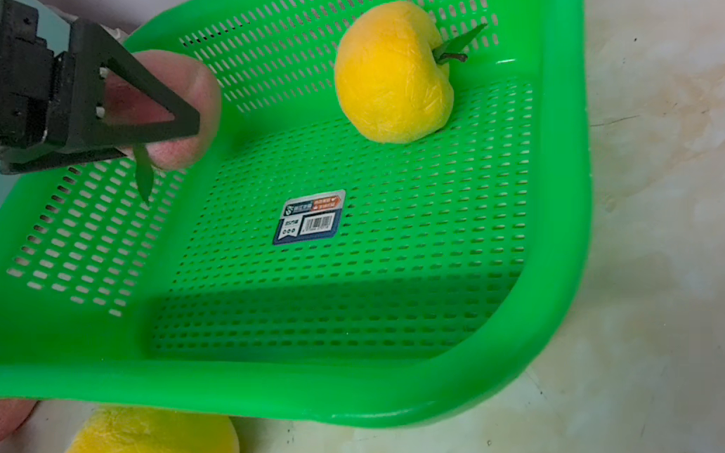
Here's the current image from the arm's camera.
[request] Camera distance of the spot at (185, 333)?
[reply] 0.360 metres
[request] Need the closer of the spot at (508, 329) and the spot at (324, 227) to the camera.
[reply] The spot at (508, 329)
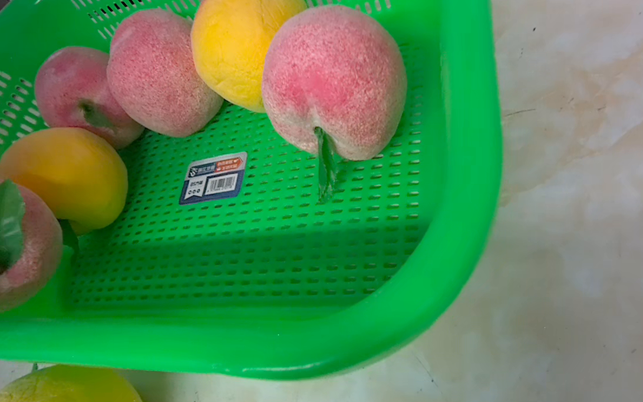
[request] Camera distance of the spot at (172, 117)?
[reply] 0.298 metres
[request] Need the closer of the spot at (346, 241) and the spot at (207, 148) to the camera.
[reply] The spot at (346, 241)
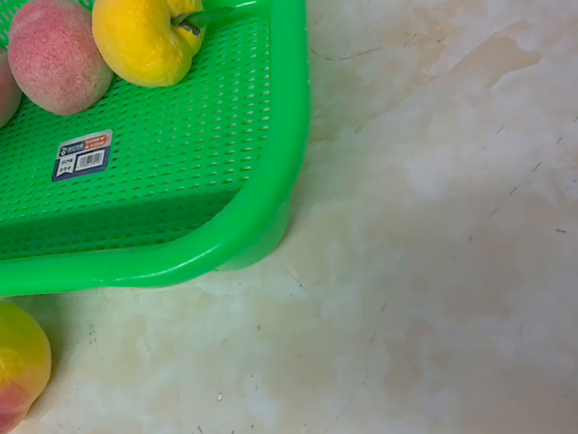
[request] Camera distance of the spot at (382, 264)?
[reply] 0.238 metres
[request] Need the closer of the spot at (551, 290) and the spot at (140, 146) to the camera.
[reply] The spot at (551, 290)
